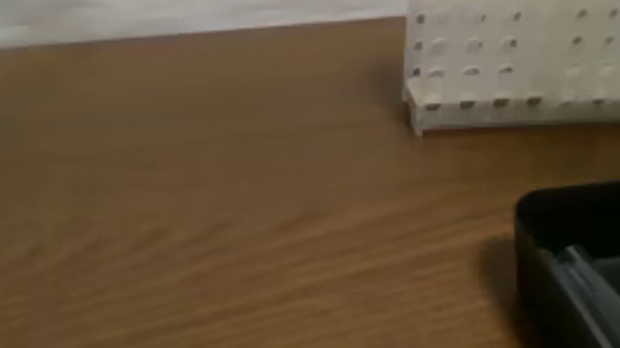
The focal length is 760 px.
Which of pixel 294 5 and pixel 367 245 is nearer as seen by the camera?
pixel 367 245

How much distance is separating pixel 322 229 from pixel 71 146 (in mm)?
179

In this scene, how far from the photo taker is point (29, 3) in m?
0.594

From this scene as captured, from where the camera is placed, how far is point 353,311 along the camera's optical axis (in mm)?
360

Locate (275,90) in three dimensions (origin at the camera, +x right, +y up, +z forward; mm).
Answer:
(-24, 60, 544)

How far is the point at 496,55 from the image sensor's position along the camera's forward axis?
476 millimetres

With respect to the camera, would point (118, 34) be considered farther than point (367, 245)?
Yes

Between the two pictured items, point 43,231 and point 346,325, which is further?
point 43,231

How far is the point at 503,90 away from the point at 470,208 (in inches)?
4.03

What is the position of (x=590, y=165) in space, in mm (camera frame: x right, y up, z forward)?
(170, 5, 460)

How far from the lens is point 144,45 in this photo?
23.91 inches

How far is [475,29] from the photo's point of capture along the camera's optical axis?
0.465m

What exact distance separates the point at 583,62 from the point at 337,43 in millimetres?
201

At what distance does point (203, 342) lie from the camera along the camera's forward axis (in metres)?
0.345

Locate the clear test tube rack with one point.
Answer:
(550, 45)

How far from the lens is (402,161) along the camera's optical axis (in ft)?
1.529

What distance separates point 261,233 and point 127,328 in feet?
0.293

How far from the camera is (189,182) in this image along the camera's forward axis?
44.8 centimetres
